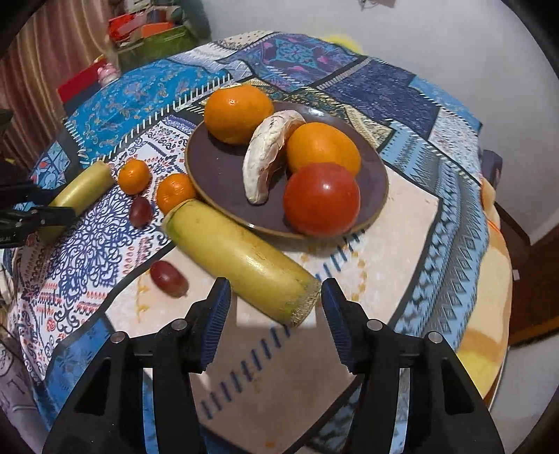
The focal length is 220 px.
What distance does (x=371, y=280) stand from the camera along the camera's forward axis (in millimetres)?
150

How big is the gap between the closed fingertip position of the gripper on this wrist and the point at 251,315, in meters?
0.024

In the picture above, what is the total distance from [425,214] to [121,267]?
27.7 centimetres

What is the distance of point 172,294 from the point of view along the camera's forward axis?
5.00 inches

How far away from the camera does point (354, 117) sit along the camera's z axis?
27.6 centimetres

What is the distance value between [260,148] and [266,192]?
3.3cm

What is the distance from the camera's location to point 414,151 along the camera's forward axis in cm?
24.7

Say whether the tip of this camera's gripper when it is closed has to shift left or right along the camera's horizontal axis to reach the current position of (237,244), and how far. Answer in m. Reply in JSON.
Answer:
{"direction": "left", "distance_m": 0.022}

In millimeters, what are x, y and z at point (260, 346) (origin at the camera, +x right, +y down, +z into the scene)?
(-8, 74, 125)

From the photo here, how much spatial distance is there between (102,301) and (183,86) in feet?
1.054

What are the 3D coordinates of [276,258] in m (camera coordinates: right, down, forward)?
(0.002, 0.016, 0.128)

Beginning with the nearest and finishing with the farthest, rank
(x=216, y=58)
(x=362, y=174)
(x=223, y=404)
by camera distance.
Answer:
1. (x=223, y=404)
2. (x=362, y=174)
3. (x=216, y=58)

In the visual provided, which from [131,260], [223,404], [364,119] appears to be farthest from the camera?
[364,119]

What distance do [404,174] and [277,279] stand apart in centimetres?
19.8

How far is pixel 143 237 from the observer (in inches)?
6.01

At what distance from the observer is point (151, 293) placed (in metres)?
0.130

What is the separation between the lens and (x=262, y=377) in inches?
4.49

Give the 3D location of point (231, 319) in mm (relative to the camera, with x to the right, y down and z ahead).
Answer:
(-27, 57, 131)

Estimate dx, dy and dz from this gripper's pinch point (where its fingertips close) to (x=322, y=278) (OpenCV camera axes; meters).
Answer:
(0.034, -0.003, 0.019)

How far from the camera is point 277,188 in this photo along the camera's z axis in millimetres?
178

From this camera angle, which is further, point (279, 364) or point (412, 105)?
point (412, 105)

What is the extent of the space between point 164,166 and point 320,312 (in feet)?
0.628

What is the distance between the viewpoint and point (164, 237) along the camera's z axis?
157 millimetres

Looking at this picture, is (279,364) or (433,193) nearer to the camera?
(279,364)

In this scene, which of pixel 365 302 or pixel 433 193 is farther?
pixel 433 193

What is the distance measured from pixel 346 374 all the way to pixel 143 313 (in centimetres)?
14.4

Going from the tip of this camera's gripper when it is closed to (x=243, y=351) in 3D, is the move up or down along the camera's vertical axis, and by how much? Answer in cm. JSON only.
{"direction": "down", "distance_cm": 4.0}
